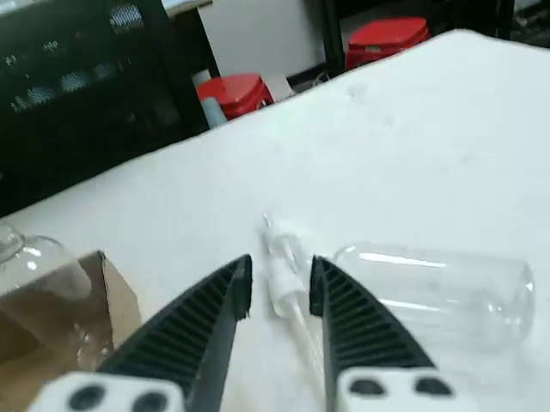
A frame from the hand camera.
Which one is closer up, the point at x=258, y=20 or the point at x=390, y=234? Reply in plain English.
In the depth comparison of the point at x=258, y=20 and the point at x=390, y=234, the closer one is the point at x=390, y=234.
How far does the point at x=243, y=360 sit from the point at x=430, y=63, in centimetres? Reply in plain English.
Between the point at x=430, y=63 and the point at x=243, y=360, the distance is 49.0 cm.
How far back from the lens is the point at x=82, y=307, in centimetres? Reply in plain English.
The point at x=82, y=307 lies at roughly 23.6 cm from the camera.
